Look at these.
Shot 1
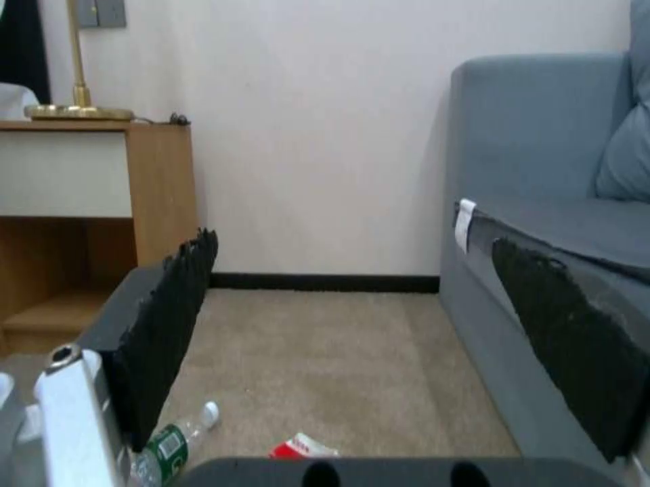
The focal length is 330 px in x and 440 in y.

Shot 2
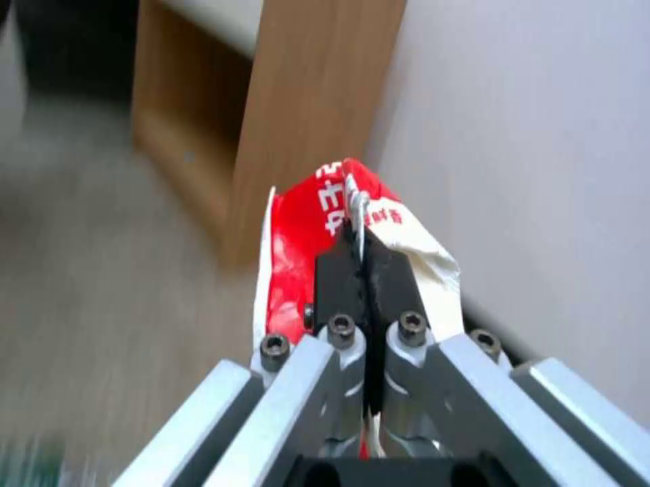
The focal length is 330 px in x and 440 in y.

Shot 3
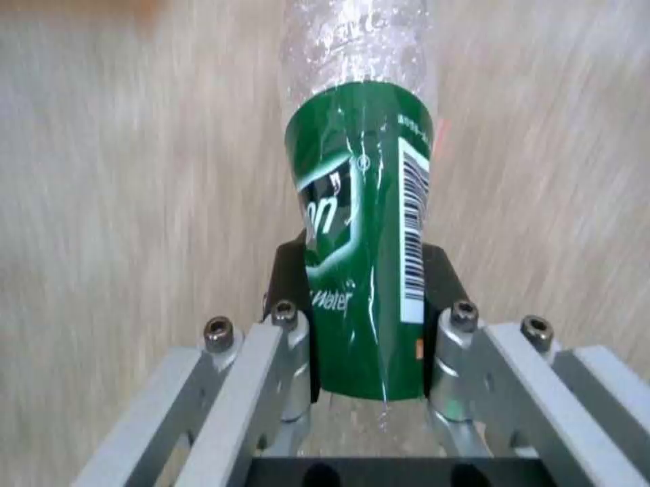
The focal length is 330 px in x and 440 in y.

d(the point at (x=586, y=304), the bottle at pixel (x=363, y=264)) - 183 millimeters
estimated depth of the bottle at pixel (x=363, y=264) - 93 millimeters
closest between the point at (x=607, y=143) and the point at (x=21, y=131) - The point at (x=607, y=143)
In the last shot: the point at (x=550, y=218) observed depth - 220 millimeters
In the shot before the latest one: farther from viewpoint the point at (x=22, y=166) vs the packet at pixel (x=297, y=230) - The point at (x=22, y=166)
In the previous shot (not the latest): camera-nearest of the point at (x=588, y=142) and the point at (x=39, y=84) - The point at (x=588, y=142)
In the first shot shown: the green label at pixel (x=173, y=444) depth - 535 millimeters
